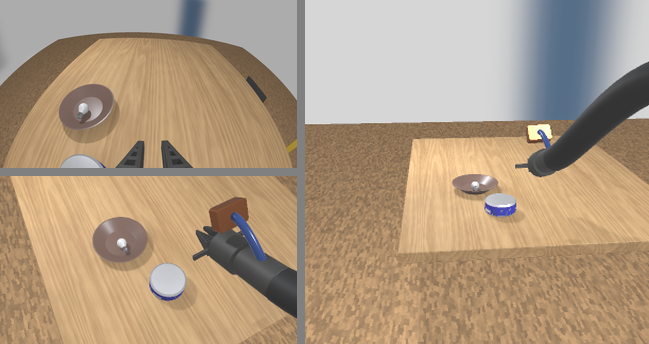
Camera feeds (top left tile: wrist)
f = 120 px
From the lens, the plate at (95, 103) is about 26 cm away.
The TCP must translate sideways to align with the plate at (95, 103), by 13 cm left.
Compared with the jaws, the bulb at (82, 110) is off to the left.
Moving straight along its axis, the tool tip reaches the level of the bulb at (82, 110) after 12 cm.
